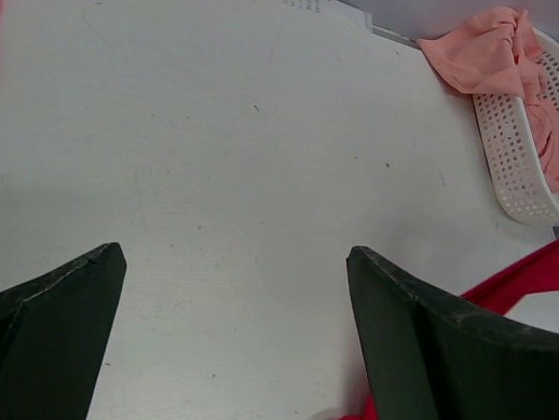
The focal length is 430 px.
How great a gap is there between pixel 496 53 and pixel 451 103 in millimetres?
95

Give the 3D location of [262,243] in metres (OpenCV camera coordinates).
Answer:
(-0.018, 0.035, 0.445)

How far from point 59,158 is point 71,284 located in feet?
0.966

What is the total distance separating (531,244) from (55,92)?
0.729 metres

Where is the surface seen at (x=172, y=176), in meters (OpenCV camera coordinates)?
(-0.106, -0.033, 0.410)

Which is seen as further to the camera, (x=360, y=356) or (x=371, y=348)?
(x=360, y=356)

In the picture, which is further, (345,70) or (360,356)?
(345,70)

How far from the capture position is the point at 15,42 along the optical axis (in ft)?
1.188

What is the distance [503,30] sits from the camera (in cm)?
68.2

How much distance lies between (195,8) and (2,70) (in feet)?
0.745

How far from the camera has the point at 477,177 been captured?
0.692 metres

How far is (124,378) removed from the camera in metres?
0.339

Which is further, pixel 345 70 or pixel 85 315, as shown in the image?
pixel 345 70

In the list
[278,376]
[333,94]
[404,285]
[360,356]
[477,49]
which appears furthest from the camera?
[477,49]

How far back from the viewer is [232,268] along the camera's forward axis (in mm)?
419

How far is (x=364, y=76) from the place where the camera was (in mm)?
611

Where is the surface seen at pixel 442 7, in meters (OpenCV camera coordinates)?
(0.261, -0.324, 0.690)

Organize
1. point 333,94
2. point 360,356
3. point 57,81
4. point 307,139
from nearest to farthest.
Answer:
point 57,81
point 360,356
point 307,139
point 333,94

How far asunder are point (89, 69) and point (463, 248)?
0.537m

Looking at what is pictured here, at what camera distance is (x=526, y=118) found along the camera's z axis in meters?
0.644

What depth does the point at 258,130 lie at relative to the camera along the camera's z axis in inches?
19.02

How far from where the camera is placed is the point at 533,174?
2.069ft

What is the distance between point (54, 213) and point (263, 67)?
0.298m
